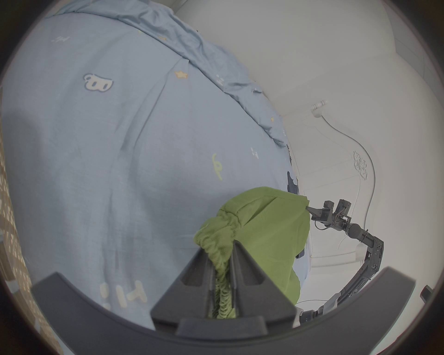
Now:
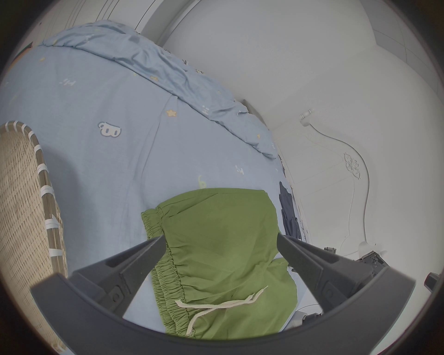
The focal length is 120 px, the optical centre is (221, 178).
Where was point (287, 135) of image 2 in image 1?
[296, 124]
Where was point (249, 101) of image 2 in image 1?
[259, 84]
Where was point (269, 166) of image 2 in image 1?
[278, 154]
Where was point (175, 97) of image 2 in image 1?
[186, 60]
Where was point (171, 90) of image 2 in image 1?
[182, 52]
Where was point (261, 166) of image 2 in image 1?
[273, 152]
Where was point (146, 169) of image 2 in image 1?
[142, 137]
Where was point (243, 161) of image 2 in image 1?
[257, 144]
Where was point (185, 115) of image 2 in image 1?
[197, 80]
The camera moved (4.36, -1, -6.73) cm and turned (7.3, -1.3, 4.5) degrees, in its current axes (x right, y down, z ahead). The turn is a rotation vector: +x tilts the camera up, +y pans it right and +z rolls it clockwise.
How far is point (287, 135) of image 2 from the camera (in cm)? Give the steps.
Match in image 1: (296, 124)
Lens distortion: too large to triangulate
Estimated depth: about 114.4 cm
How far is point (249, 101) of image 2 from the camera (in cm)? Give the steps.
Match in image 1: (259, 84)
Lens distortion: too large to triangulate
Estimated depth: about 141.2 cm
